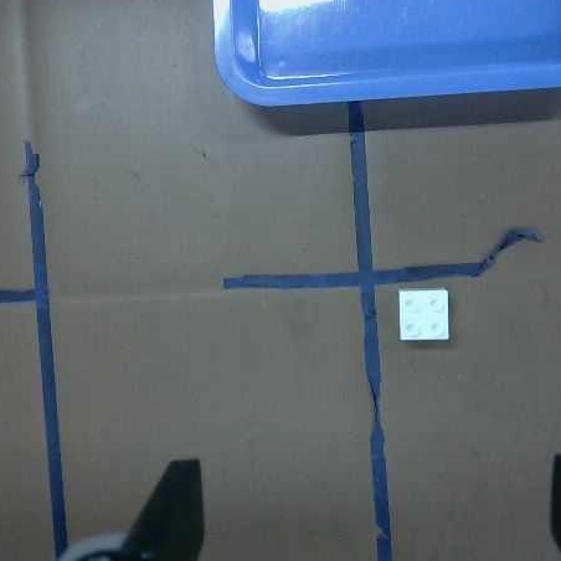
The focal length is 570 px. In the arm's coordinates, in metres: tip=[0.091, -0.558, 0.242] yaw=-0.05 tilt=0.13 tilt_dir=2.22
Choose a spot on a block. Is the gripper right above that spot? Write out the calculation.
Block: at (423, 307)
Spot straight below the gripper: (380, 349)
Offset right in the image ≈ 0.029 m
Offset up in the image ≈ 0.030 m
Image right, in the arm's axes = (cos(yaw), sin(yaw)) = (cos(-0.05), sin(-0.05)) = (0.999, -0.050)
Image up, in the arm's axes = (-sin(yaw), cos(yaw)) = (0.050, 0.999)
Move = offset right × image right + offset up × image up = 0.029 × (0.999, -0.050) + 0.030 × (0.050, 0.999) = (0.030, 0.029) m
New position = tip + move = (0.091, -0.558) + (0.030, 0.029) = (0.121, -0.529) m
Distance to move = √(0.030² + 0.029²) = 0.042 m
Lined up (within 0.02 m)? 0.042 ≥ 0.02, so no
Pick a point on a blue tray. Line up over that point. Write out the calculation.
Blue tray: at (308, 34)
Spot straight below the gripper: (380, 349)
Offset right in the image ≈ -0.047 m
Offset up in the image ≈ 0.221 m
Image right, in the arm's axes = (cos(yaw), sin(yaw)) = (cos(-0.05), sin(-0.05)) = (0.999, -0.050)
Image up, in the arm's axes = (-sin(yaw), cos(yaw)) = (0.050, 0.999)
Move = offset right × image right + offset up × image up = -0.047 × (0.999, -0.050) + 0.221 × (0.050, 0.999) = (-0.036, 0.223) m
New position = tip + move = (0.091, -0.558) + (-0.036, 0.223) = (0.055, -0.335) m
Distance to move = √((-0.036)² + 0.223²) = 0.226 m
Lined up already (within 0.02 m)? 0.226 ≥ 0.02, so no
